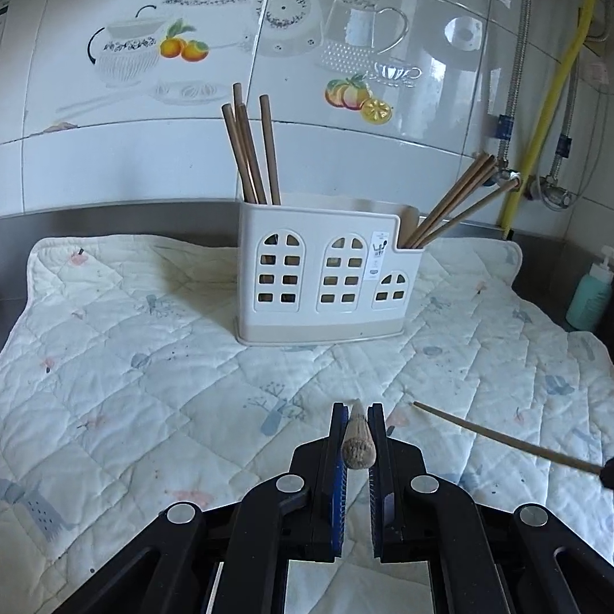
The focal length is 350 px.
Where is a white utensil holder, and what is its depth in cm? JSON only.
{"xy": [326, 270], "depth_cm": 33.3}
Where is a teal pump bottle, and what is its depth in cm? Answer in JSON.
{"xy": [593, 291], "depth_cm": 52.3}
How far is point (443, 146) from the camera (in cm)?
48.4
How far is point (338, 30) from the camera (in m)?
0.345
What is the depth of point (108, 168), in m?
0.337
